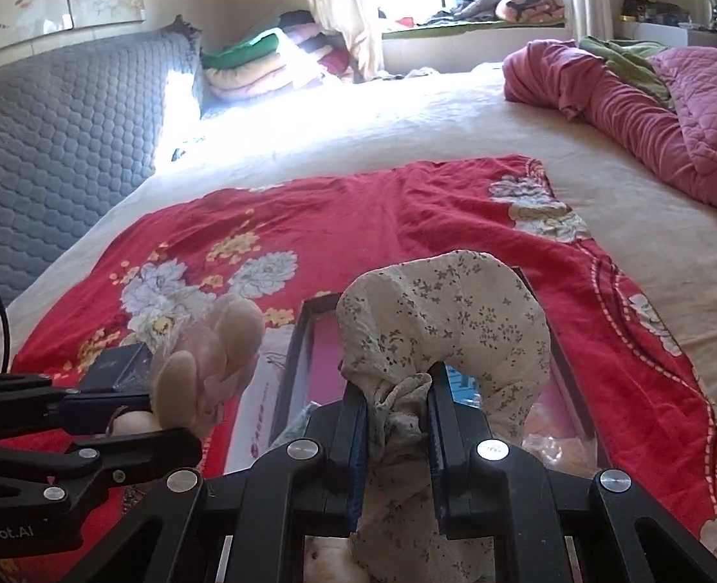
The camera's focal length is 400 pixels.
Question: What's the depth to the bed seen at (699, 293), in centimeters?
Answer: 30.5

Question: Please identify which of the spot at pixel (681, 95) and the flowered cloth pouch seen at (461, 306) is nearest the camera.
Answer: flowered cloth pouch seen at (461, 306)

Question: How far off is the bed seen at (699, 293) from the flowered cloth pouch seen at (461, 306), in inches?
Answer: 14.9

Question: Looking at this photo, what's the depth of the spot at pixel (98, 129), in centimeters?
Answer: 100.7

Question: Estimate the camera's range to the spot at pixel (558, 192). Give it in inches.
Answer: 21.4

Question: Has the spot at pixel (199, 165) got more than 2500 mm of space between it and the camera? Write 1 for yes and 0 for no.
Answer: 0

